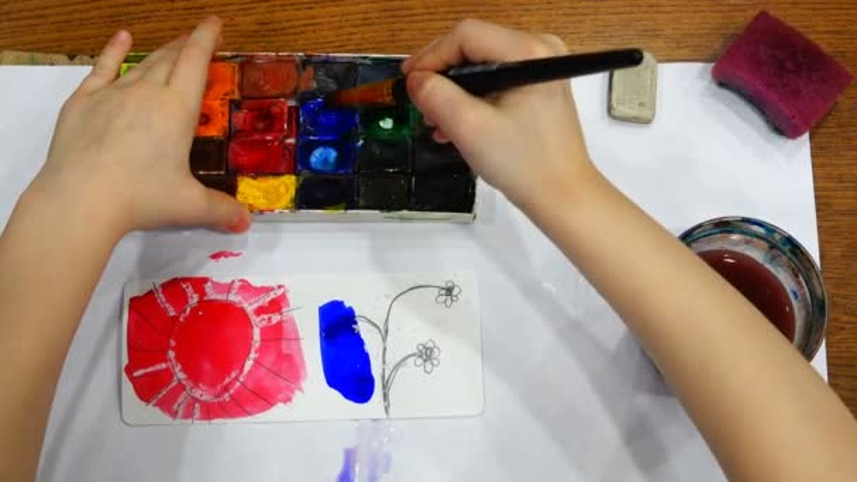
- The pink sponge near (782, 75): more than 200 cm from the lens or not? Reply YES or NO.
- NO
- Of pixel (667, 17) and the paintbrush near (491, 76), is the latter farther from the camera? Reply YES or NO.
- NO
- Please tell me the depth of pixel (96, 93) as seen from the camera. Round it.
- About 65 cm.
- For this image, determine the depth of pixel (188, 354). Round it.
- Around 70 cm.
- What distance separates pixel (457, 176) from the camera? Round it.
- It's 69 cm away.
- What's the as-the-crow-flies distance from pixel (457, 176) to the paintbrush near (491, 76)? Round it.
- Just about 12 cm.
